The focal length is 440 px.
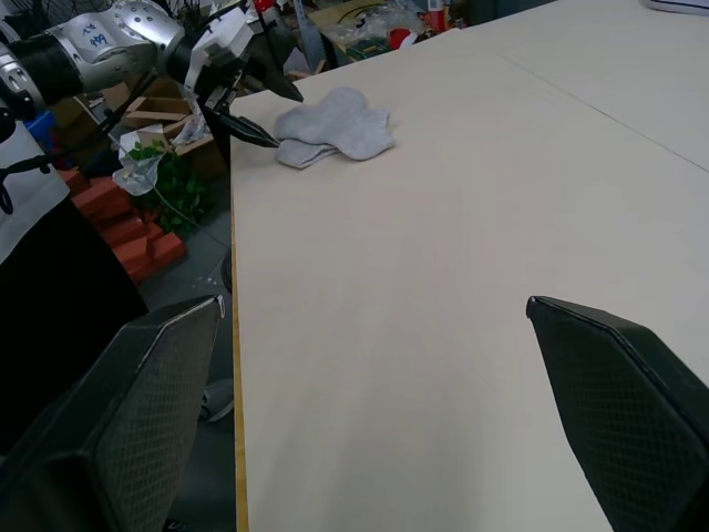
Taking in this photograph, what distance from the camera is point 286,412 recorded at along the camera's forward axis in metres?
0.259

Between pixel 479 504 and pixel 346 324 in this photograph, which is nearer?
pixel 479 504

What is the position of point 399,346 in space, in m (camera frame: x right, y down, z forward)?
(0.028, 0.052, 0.271)

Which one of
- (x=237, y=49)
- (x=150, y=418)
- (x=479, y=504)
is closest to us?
(x=150, y=418)

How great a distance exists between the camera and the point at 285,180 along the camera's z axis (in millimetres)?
467

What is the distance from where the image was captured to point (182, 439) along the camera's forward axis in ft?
0.246

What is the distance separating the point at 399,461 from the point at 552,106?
1.280ft

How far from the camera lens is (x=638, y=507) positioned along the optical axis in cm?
6.6

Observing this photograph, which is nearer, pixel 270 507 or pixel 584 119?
pixel 270 507

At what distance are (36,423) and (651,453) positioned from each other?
0.086m

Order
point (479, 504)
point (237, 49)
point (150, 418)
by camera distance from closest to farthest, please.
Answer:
1. point (150, 418)
2. point (479, 504)
3. point (237, 49)

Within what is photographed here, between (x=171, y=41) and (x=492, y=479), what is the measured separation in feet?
1.463

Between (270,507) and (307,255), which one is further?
(307,255)

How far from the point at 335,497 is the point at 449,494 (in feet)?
0.185

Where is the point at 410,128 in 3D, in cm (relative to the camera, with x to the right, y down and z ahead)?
(6.3, -15.1, 48.2)

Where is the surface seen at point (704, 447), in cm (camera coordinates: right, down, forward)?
(4.5, 2.3, 5.5)

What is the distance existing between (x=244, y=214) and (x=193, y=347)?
1.235 feet

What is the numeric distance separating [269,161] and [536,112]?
0.295 m

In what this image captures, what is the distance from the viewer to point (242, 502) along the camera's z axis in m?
0.224

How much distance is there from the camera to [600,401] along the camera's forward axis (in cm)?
7.4

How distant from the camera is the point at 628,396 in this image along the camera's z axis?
0.220ft

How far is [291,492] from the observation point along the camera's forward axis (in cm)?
22.2

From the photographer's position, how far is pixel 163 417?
0.070 m
